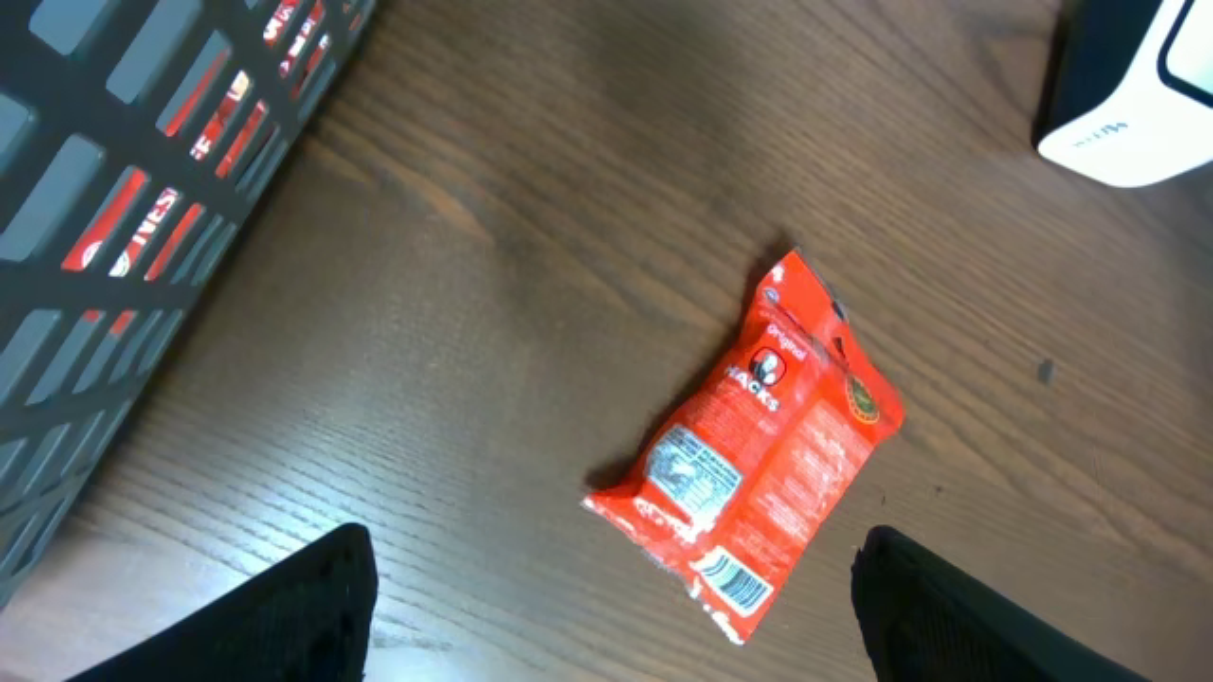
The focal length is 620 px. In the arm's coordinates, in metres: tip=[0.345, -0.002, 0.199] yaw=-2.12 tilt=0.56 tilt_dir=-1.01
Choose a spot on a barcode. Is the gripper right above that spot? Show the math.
Barcode: at (740, 586)
Where the gripper would land: (489, 427)
Gap right in the picture ≈ 0.119 m
Gap up in the picture ≈ -0.076 m
Picture right, in the arm's axes = (cos(yaw), sin(yaw)) = (cos(-2.12), sin(-2.12)) = (-0.522, -0.853)
Picture up, in the arm's axes = (-sin(yaw), cos(yaw)) = (0.853, -0.522)
Move = gap right · picture right + gap up · picture up = 0.119 · (-0.522, -0.853) + (-0.076) · (0.853, -0.522) = (-0.127, -0.062) m
New position = tip + move = (0.345, -0.002) + (-0.127, -0.062) = (0.218, -0.064) m
Length of the move = √((-0.127)² + (-0.062)²) = 0.141 m
Lined up (within 0.02 m)? 0.141 ≥ 0.02, so no
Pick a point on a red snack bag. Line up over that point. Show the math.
Red snack bag: at (726, 495)
Where the gripper would land: (489, 427)
Gap right in the picture ≈ 0.108 m
Gap up in the picture ≈ -0.030 m
Picture right, in the arm's axes = (cos(yaw), sin(yaw)) = (cos(-2.12), sin(-2.12)) = (-0.522, -0.853)
Picture up, in the arm's axes = (-sin(yaw), cos(yaw)) = (0.853, -0.522)
Move = gap right · picture right + gap up · picture up = 0.108 · (-0.522, -0.853) + (-0.030) · (0.853, -0.522) = (-0.082, -0.076) m
New position = tip + move = (0.345, -0.002) + (-0.082, -0.076) = (0.263, -0.078) m
Length of the move = √((-0.082)² + (-0.076)²) = 0.112 m
Lined up to begin with (within 0.02 m)? 0.112 ≥ 0.02, so no
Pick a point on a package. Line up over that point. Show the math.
Package: at (82, 254)
Where the gripper would land: (489, 427)
Gap right in the picture ≈ -0.103 m
Gap up in the picture ≈ 0.054 m
Picture right, in the arm's axes = (cos(yaw), sin(yaw)) = (cos(-2.12), sin(-2.12)) = (-0.522, -0.853)
Picture up, in the arm's axes = (-sin(yaw), cos(yaw)) = (0.853, -0.522)
Move = gap right · picture right + gap up · picture up = -0.103 · (-0.522, -0.853) + 0.054 · (0.853, -0.522) = (0.100, 0.060) m
New position = tip + move = (0.345, -0.002) + (0.100, 0.060) = (0.445, 0.058) m
Length of the move = √(0.100² + 0.060²) = 0.117 m
Lined up to begin with (within 0.02 m)? 0.117 ≥ 0.02, so no
